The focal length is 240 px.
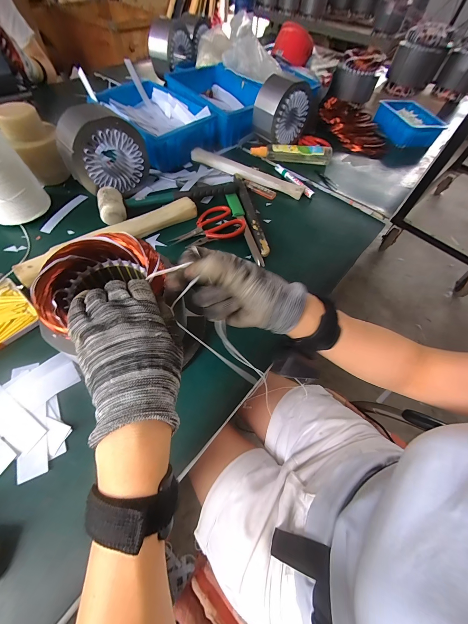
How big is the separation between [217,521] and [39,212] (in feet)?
2.146

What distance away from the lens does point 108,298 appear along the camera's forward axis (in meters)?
0.209

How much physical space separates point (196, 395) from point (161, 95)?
786 millimetres

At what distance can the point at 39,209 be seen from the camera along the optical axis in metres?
0.464

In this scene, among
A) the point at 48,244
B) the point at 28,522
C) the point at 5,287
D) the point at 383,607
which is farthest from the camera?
the point at 48,244

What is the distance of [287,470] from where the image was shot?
0.412 m

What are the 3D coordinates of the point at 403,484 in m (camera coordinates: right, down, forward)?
(0.154, 0.158, 0.216)

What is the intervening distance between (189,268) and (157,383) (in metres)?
0.111

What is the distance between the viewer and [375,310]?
4.356 feet

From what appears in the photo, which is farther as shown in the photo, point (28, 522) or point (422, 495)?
point (28, 522)

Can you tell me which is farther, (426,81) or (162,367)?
(426,81)

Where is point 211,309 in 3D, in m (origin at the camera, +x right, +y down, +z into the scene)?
(-0.024, -0.003, 0.252)

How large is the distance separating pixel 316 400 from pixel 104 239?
1.550 feet

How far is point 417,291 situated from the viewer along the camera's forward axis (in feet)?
4.646

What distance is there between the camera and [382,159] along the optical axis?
2.391ft

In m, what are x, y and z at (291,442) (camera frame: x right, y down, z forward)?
(0.111, 0.251, 0.455)

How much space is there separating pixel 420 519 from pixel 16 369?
47.5 cm

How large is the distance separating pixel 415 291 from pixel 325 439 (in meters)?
1.381

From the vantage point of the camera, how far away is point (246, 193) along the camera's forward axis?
1.801ft

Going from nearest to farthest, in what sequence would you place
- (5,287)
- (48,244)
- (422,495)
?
(422,495), (5,287), (48,244)

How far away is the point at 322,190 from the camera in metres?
0.600

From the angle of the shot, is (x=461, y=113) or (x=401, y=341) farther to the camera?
(x=461, y=113)

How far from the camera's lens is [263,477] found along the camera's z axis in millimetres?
414
